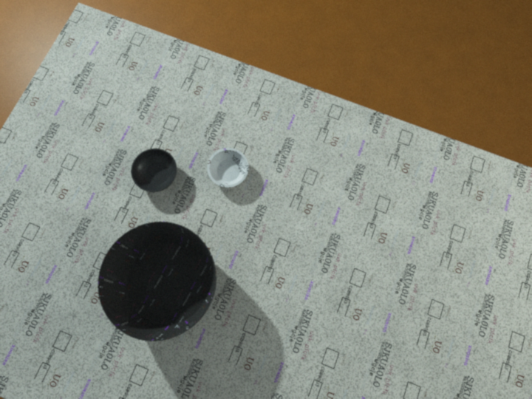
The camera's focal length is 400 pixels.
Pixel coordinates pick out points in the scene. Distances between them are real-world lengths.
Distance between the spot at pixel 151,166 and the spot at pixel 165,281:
9.1 inches
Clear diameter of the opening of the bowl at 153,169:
3.3 inches
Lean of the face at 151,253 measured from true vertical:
90°
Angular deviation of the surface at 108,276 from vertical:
9°
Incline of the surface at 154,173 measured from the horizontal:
0°
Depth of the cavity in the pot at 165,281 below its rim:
3.3 inches
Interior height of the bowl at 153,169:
1.0 inches
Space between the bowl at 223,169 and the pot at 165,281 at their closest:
4.4 inches
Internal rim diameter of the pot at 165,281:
7.6 inches
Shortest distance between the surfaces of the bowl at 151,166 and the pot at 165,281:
3.1 inches
